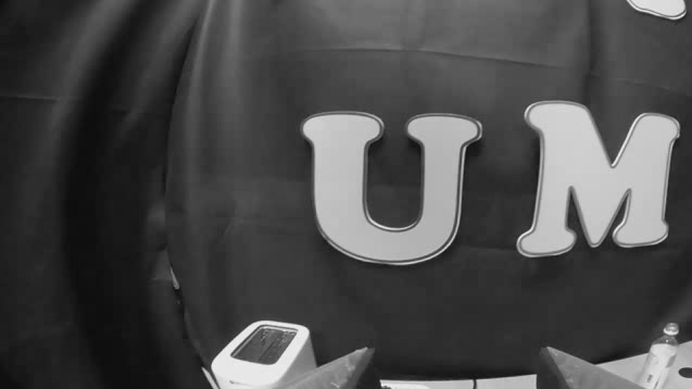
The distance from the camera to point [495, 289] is fifty-five centimetres.
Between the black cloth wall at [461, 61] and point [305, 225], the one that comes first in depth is the black cloth wall at [461, 61].
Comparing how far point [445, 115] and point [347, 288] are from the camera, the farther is point [347, 288].
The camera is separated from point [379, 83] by fifty-seven centimetres.
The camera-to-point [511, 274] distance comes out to fifty-four centimetres.
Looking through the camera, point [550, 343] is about fifty-four centimetres away.
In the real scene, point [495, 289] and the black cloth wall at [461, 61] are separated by forty-six centimetres, point to point.
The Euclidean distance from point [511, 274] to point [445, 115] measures thirty-three centimetres.
